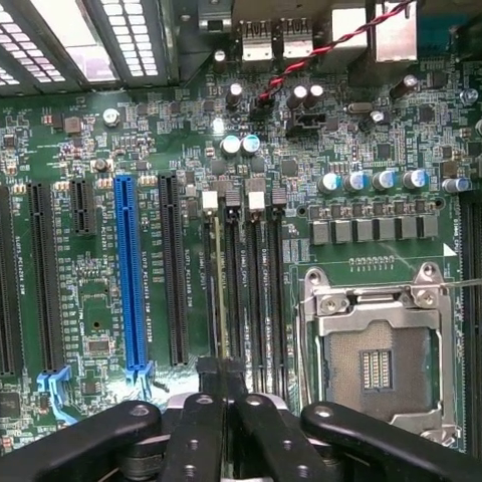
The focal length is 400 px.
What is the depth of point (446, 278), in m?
0.19
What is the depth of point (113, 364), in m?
0.20
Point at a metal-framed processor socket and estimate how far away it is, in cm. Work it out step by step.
Pixel: (377, 355)
Edges: (299, 359), (453, 352)
Apparent size = √((453 − 299)² + (359 − 352)²) = 154 px
Real size ≈ 7.7 cm
Distance from the camera = focal length × real size / apparent size = 400 × 7.7 / 154 = 20.0 cm
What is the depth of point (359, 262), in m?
0.19
